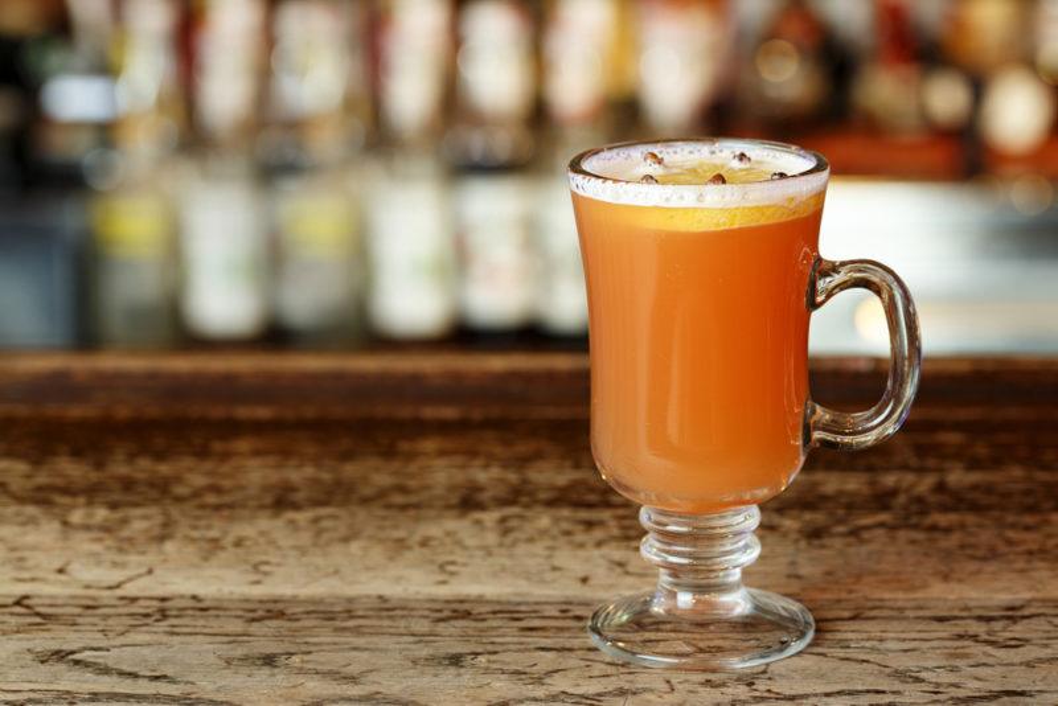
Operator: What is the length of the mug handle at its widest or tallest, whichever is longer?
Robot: About 0.054 m, I think.
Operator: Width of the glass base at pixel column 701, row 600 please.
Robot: About 0.061 m.
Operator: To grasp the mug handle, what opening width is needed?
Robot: The mug handle: about 0.035 m.
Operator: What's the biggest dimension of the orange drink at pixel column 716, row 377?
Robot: close to 0.153 m
